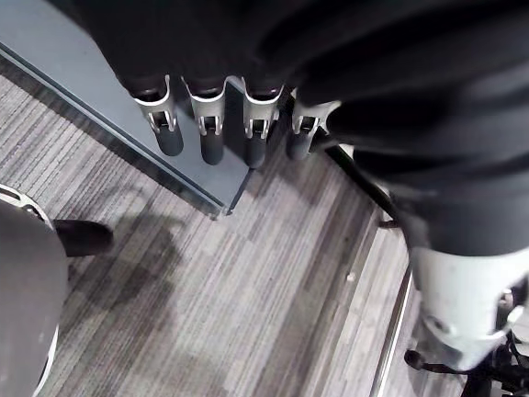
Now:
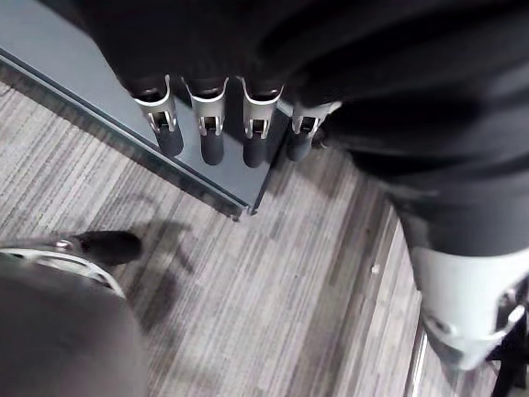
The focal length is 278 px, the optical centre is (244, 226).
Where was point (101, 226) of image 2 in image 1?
[71, 215]
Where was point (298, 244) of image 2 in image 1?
[276, 248]
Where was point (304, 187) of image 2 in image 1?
[286, 191]
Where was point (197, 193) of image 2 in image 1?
[175, 189]
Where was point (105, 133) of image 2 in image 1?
[82, 120]
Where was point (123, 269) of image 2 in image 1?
[91, 261]
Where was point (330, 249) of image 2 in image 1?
[307, 254]
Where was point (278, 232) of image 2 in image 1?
[256, 235]
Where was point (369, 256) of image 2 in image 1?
[345, 264]
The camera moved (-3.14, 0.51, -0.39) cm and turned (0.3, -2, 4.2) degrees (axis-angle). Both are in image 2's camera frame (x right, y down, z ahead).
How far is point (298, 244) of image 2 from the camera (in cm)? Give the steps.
In image 1: (276, 248)
Lens distortion: small
Without the rotation = (276, 248) rotated by (-0.3, 2, -4.2) degrees = (287, 247)
Parallax in x = 287 − 298 = -11 px
Pixels from centre = 287 − 244 = 43 px
Depth = (focal length × move right − pixels from centre × move ahead) ÷ parallax = (278 × (-3.14) − 43 × (-0.39)) ÷ (-11) = (-872.92 − (-16.77)) ÷ (-11) = -856.15 ÷ (-11) = 77.8 cm
